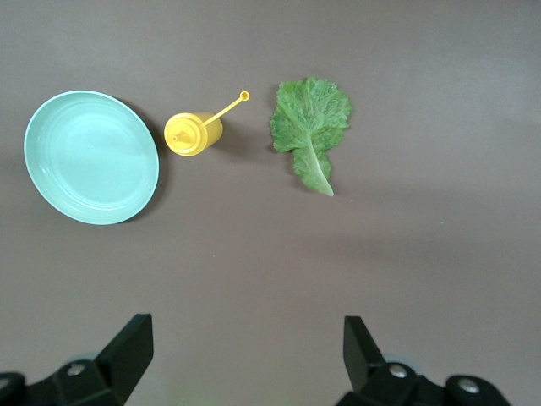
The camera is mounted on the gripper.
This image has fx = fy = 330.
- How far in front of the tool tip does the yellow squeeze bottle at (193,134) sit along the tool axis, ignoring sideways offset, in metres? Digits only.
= 0.197
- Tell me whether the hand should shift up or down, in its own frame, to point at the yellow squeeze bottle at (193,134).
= up
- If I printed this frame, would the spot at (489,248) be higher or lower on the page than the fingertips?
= higher
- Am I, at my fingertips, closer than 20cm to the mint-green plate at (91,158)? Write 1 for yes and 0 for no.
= 0
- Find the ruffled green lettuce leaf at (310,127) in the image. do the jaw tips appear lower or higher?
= lower
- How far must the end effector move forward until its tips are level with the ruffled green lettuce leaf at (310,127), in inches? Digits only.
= 12.7
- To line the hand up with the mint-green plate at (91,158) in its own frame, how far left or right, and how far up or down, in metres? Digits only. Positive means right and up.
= -0.262, 0.090
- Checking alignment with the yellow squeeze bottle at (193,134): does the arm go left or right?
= left
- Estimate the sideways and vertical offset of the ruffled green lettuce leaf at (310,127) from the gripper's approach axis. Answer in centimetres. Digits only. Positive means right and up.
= 6.8, 13.4
